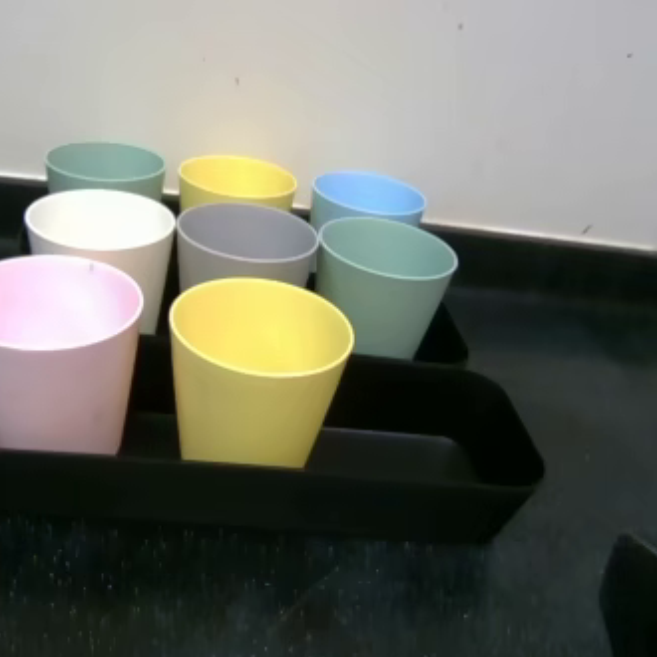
> If you extend the line from the pink cup seen at x=44, y=309 through the yellow cup seen at x=261, y=347 beyond the yellow cup seen at x=261, y=347, does it keep heading right or left horizontally?
Right
> For a person standing opposite the camera and facing it, which side of the pink cup seen at x=44, y=309 is the yellow cup seen at x=261, y=347 on from their point of view, right or left?
Left
